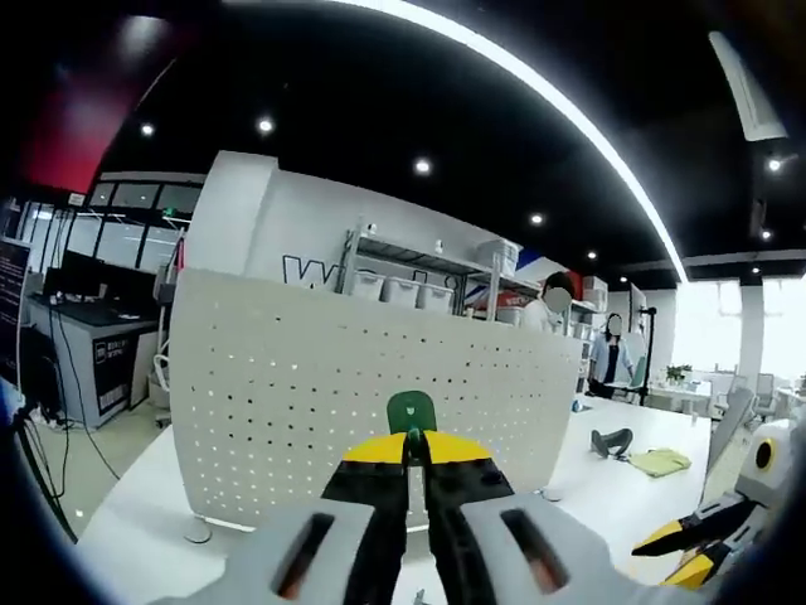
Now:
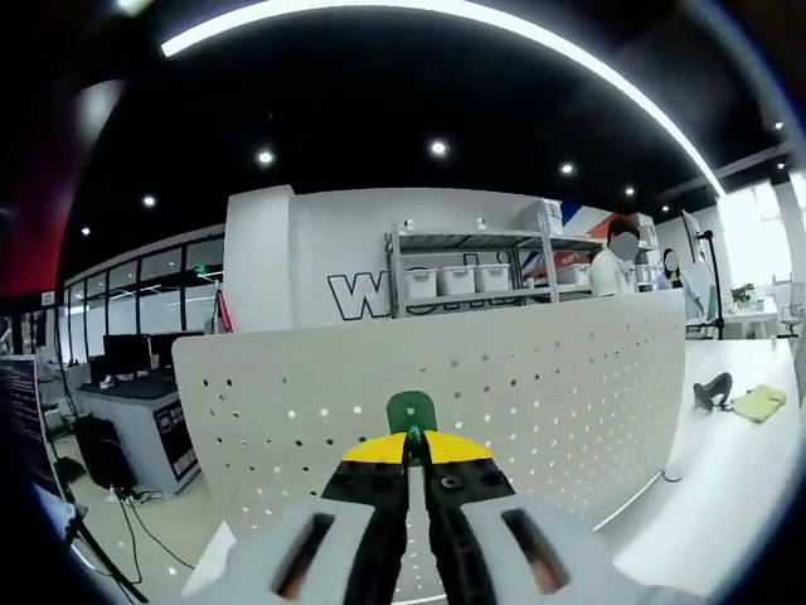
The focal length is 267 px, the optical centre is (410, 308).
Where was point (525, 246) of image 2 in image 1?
[475, 278]
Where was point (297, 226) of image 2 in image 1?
[272, 199]
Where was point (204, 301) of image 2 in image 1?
[161, 245]
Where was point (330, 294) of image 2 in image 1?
[281, 272]
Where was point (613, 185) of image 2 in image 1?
[578, 246]
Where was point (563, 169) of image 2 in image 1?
[533, 218]
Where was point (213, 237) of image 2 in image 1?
[191, 185]
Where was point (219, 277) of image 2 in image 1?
[185, 226]
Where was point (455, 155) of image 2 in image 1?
[435, 177]
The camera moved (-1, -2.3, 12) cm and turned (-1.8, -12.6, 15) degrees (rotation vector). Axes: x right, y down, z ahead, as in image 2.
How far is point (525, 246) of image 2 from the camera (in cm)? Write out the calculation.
Match in image 1: (475, 278)
Lens distortion: too large to triangulate
Depth by eye ~ 288.7 cm
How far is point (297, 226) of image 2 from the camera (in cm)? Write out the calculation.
Match in image 1: (272, 199)
Lens distortion: too large to triangulate
Depth by eye ~ 253.3 cm
